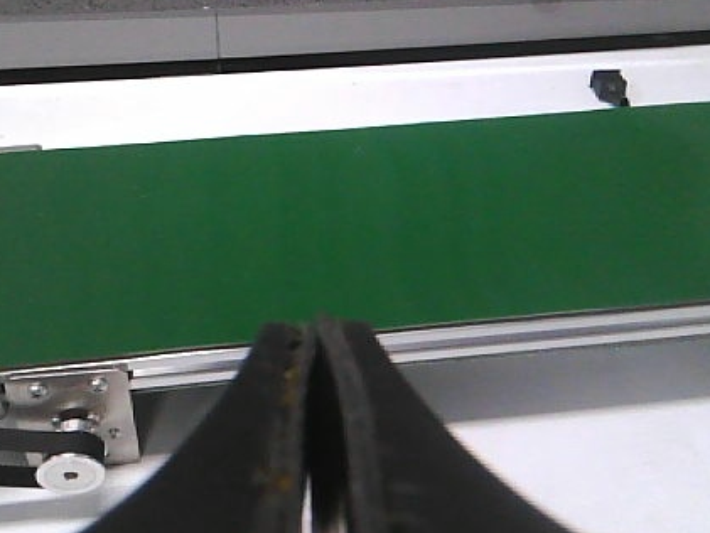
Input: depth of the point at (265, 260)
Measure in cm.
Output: Around 39.1 centimeters
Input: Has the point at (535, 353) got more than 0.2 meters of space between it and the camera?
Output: Yes
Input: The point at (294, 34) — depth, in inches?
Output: Around 24.5 inches
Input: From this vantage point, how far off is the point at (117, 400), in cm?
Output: Around 35.7 centimeters
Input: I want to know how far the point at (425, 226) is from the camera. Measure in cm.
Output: Around 41.2 centimeters
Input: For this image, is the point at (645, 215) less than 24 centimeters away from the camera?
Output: No
